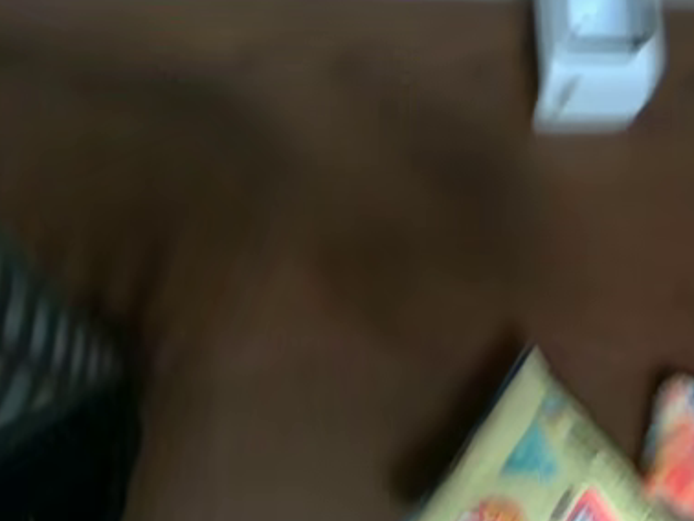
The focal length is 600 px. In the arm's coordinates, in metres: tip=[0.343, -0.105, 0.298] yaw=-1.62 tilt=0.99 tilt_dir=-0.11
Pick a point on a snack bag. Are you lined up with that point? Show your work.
Snack bag: pixel (540, 474)
Where the gripper would land if it went straight down: (372, 505)
Offset right in the picture ≈ 0.088 m
Offset up in the picture ≈ 0.013 m
Picture right, in the arm's axes = (cos(yaw), sin(yaw)) = (cos(-1.62), sin(-1.62)) = (-0.049, -0.999)
Picture up, in the arm's axes = (-sin(yaw), cos(yaw)) = (0.999, -0.049)
Move = offset right × picture right + offset up × picture up = 0.088 × (-0.049, -0.999) + 0.013 × (0.999, -0.049) = (0.009, -0.089) m
New position = tip + move = (0.343, -0.105) + (0.009, -0.089) = (0.352, -0.194) m
Length of the move = √(0.009² + (-0.089)²) = 0.089 m
Lined up (within 0.02 m)? 0.089 ≥ 0.02, so no
